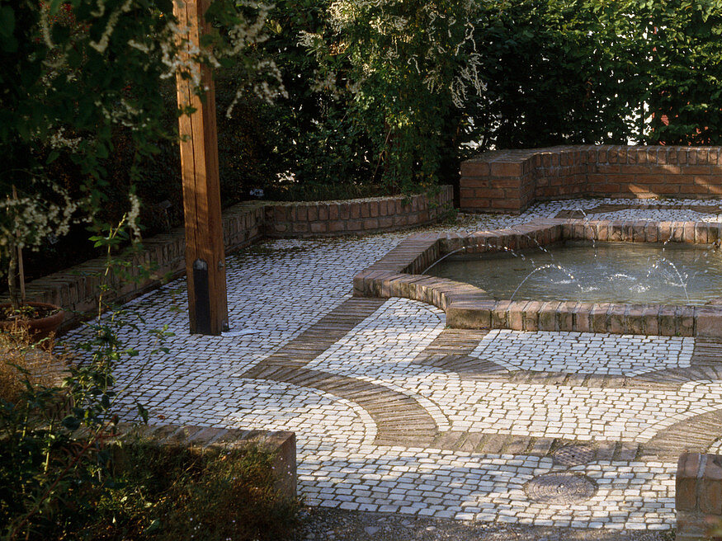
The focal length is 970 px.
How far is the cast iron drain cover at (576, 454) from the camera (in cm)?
463.7
